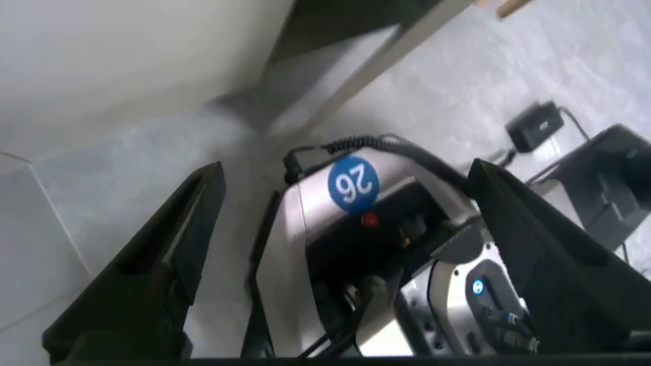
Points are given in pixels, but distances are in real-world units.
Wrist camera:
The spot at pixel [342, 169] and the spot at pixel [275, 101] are 30 cm apart.
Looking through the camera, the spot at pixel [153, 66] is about 36 cm away.
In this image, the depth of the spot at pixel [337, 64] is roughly 80 cm.
